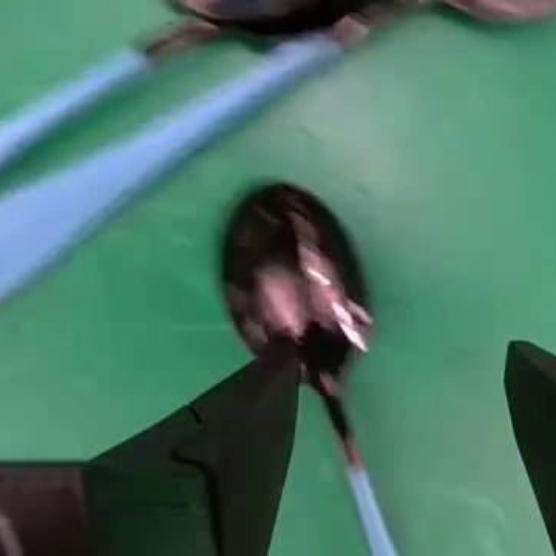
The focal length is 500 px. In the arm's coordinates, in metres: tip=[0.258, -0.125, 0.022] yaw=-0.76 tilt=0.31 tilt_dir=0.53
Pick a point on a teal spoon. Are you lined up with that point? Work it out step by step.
Teal spoon: pixel (297, 294)
Going straight down, the gripper lands at: (377, 340)
Error right in the picture ≈ -0.022 m
Error up in the picture ≈ 0.014 m
Picture right, in the arm's axes = (cos(yaw), sin(yaw)) = (cos(-0.76), sin(-0.76)) = (0.725, -0.689)
Picture up, in the arm's axes = (-sin(yaw), cos(yaw)) = (0.689, 0.725)
Move = error right × picture right + error up × picture up = -0.022 × (0.725, -0.689) + 0.014 × (0.689, 0.725) = (-0.006, 0.025) m
New position = tip + move = (0.258, -0.125) + (-0.006, 0.025) = (0.252, -0.100) m
Distance to move = √((-0.006)² + 0.025²) = 0.026 m
Lined up (within 0.02 m)? 0.026 ≥ 0.02, so no
